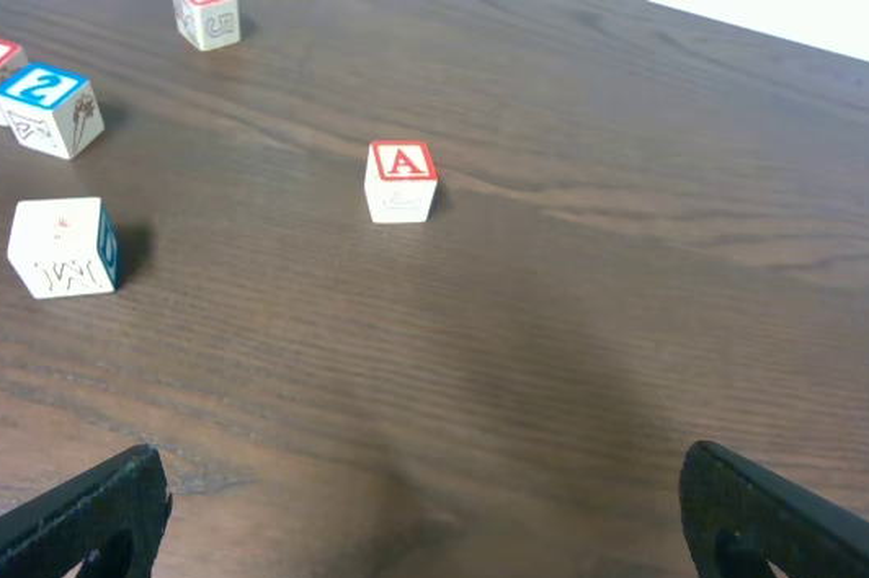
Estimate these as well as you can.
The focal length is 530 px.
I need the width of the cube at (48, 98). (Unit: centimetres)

Approx. 4.2 centimetres.

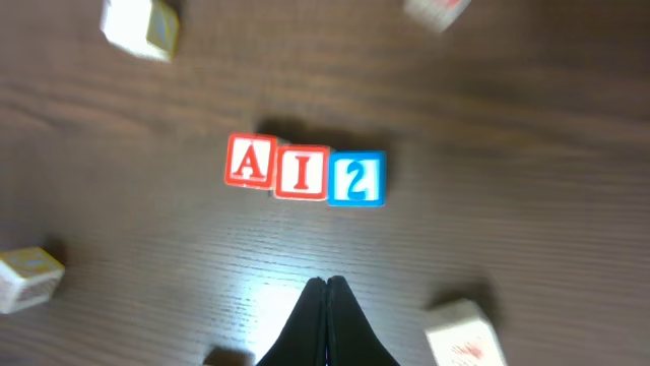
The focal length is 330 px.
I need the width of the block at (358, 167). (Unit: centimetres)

Approx. 3.0 centimetres.

